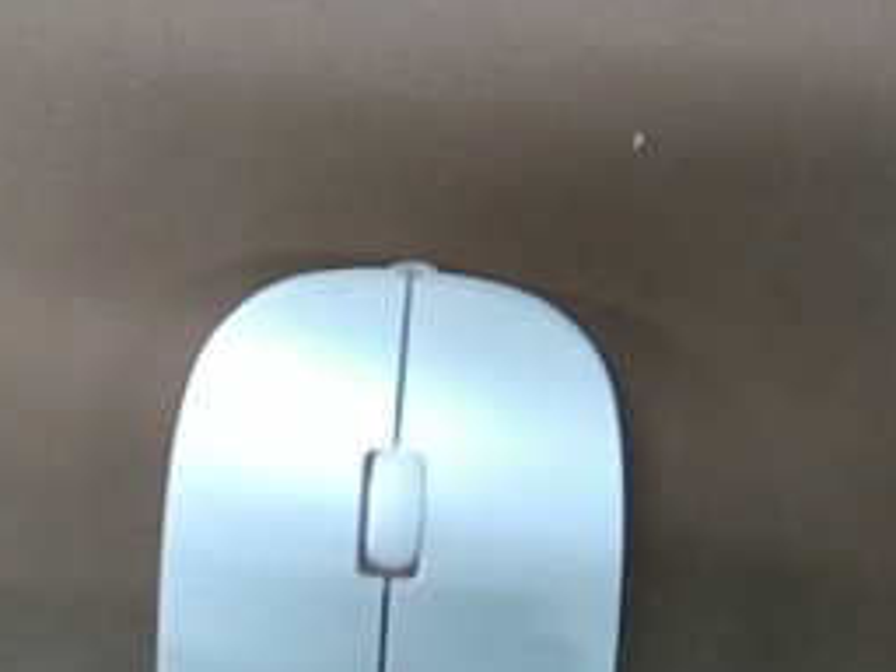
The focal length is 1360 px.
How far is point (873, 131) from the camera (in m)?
0.168
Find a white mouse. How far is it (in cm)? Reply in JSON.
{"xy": [397, 477], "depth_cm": 17.2}
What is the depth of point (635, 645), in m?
0.193
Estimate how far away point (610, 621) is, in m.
0.175
